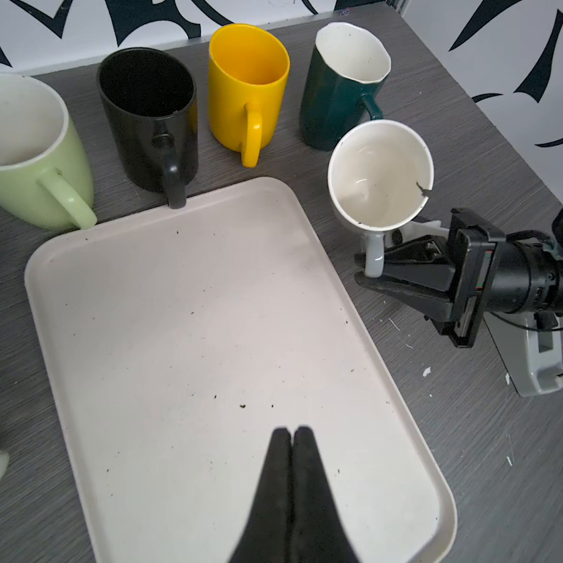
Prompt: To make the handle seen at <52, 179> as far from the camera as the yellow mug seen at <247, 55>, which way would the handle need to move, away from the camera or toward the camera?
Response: Away from the camera.

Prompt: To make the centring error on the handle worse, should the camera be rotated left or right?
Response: Right.

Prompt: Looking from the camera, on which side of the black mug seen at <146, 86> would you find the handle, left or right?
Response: Left.

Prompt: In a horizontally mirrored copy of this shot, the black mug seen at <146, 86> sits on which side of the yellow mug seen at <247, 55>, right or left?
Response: Right.

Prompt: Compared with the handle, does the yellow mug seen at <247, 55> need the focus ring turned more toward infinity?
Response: Yes.

